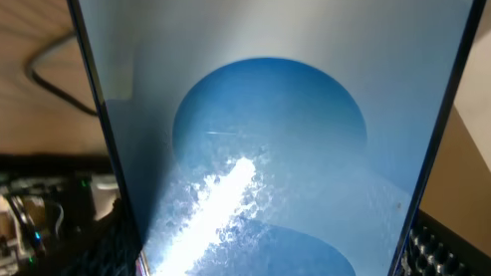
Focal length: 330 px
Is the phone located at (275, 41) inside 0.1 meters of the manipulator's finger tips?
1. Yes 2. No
1
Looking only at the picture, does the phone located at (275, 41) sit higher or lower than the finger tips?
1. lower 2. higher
2
